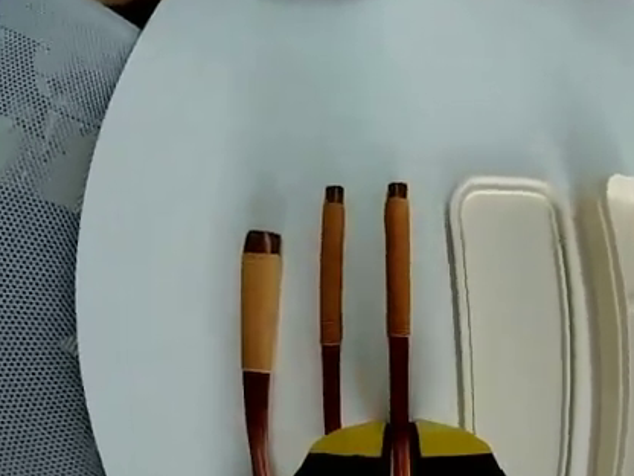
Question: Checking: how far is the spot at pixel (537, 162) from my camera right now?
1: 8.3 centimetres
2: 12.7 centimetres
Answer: 2: 12.7 centimetres

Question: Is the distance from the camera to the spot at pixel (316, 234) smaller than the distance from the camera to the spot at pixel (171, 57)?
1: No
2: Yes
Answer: 2: Yes

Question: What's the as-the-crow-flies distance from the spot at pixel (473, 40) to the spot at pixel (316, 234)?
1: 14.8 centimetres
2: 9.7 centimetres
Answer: 1: 14.8 centimetres

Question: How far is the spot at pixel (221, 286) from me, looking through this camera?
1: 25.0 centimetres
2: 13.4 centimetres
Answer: 2: 13.4 centimetres

